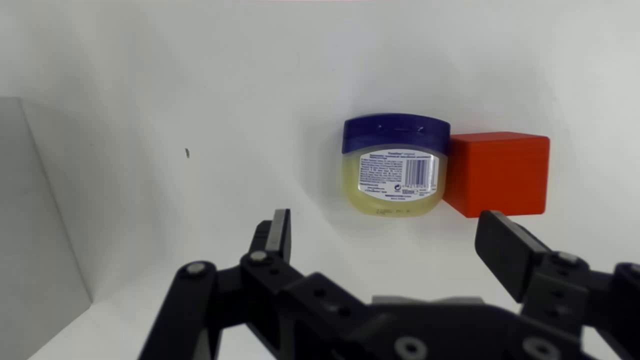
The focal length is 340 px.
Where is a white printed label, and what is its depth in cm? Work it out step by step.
Position in the image: (398, 170)
Endpoints: (359, 172), (437, 177)
Apparent span = √((437 - 359)² + (177 - 172)²) = 78 px
Real span ≈ 5.1 cm
Distance from the camera = focal length × real span / apparent span = 340 × 5.1 / 78 = 22.2 cm
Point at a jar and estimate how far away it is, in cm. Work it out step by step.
Position in the image: (394, 143)
Endpoints: (343, 161), (446, 168)
Apparent span = √((446 - 343)² + (168 - 161)²) = 103 px
Real span ≈ 6.7 cm
Distance from the camera = focal length × real span / apparent span = 340 × 6.7 / 103 = 22.1 cm
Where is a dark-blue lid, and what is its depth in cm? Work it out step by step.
Position in the image: (378, 129)
Endpoints: (343, 133), (449, 134)
Apparent span = √((449 - 343)² + (134 - 133)²) = 106 px
Real span ≈ 6.9 cm
Distance from the camera = focal length × real span / apparent span = 340 × 6.9 / 106 = 22.1 cm
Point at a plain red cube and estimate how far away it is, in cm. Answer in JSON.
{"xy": [498, 160], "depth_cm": 21.0}
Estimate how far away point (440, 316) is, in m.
0.084
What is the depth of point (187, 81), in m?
0.255
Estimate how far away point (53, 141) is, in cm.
26.7
